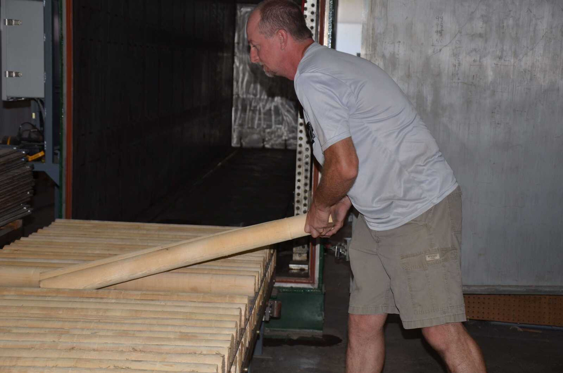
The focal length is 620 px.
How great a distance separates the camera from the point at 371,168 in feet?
9.30

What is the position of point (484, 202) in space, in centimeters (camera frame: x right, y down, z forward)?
(148, 12, 453)

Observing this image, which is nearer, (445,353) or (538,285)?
(445,353)

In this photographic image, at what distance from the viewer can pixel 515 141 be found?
4.47 meters

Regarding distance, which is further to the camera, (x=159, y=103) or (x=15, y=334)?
(x=159, y=103)

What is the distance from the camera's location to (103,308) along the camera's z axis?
8.28ft

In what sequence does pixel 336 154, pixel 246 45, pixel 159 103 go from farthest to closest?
pixel 246 45 > pixel 159 103 > pixel 336 154

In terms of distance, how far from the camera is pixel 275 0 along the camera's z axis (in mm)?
2807

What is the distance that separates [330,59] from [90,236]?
1.71 metres

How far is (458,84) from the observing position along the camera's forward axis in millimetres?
4383

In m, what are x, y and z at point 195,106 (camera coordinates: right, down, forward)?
(-1.47, -1.37, 10.64)

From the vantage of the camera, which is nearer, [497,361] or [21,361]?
[21,361]

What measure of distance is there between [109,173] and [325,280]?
2.43m

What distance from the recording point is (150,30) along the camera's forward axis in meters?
7.66

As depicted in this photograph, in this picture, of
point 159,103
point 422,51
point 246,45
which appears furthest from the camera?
point 246,45

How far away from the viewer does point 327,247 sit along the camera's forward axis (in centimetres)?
468

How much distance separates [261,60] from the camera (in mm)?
2898

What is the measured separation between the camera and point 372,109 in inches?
109

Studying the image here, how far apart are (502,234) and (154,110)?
4919 mm

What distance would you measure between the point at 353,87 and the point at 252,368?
93.9 inches

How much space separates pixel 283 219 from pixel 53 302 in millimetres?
1096

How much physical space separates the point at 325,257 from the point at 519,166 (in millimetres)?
3222

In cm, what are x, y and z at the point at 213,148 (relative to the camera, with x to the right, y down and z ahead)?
(-140, -78, 1272)
